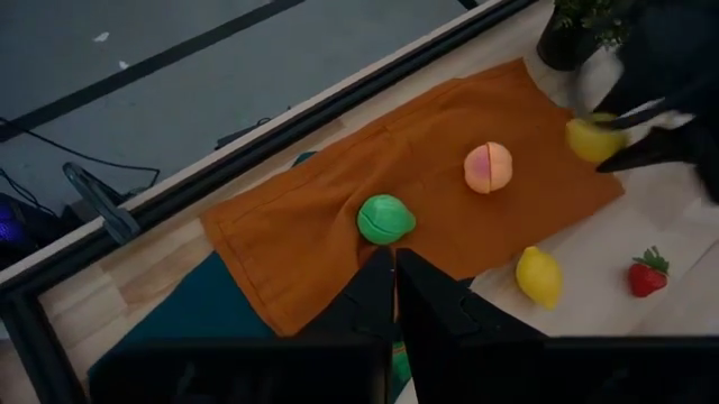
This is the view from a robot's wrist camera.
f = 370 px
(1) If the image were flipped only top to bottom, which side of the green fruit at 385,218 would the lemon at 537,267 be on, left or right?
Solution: right
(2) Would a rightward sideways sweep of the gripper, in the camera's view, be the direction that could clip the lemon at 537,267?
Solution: yes
